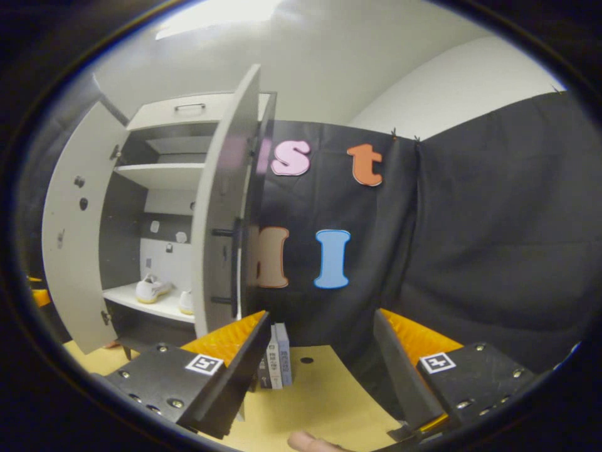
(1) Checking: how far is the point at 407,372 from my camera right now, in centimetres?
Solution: Looks like 6 cm.
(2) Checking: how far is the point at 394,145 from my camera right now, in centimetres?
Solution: Looks like 99 cm.
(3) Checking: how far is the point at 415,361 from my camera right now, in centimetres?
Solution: Looks like 6 cm.
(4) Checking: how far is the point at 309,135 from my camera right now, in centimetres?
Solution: Looks like 99 cm.
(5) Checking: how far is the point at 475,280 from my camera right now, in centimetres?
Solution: Looks like 54 cm.
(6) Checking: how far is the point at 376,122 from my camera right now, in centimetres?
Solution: Looks like 149 cm.
